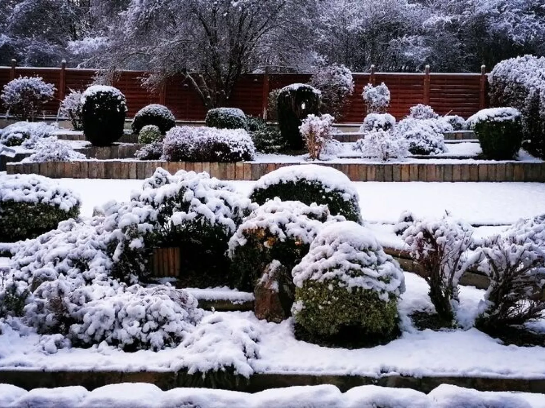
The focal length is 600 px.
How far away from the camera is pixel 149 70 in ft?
56.3

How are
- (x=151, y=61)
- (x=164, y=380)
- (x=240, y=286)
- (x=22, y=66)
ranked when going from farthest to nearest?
(x=22, y=66), (x=151, y=61), (x=240, y=286), (x=164, y=380)

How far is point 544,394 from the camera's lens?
3.39 m

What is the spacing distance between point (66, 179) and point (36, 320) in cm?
661

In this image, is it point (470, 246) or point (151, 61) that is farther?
point (151, 61)

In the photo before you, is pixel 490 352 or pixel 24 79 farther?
pixel 24 79

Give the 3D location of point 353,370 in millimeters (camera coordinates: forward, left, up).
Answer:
(3522, -472, -974)

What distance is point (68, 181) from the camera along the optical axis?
1005 centimetres

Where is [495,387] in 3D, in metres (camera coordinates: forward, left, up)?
(3.45, -1.28, -1.05)

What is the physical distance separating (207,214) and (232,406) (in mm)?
2708

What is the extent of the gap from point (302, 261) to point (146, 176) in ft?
22.3

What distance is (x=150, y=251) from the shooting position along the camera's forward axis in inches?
197

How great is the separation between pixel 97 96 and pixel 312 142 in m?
4.93

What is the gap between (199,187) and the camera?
5.16 m

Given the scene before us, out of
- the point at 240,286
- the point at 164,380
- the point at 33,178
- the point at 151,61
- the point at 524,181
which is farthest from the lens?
the point at 151,61

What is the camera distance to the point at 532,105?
36.2 ft

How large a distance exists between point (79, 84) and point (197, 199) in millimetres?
15937

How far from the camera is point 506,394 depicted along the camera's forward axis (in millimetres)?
2407

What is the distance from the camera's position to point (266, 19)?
15.3 metres

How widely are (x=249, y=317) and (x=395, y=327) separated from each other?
3.43 feet

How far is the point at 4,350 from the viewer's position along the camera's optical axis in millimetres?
3704

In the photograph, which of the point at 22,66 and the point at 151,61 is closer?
the point at 151,61

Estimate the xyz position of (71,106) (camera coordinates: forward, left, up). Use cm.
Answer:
(1635, 545, 266)
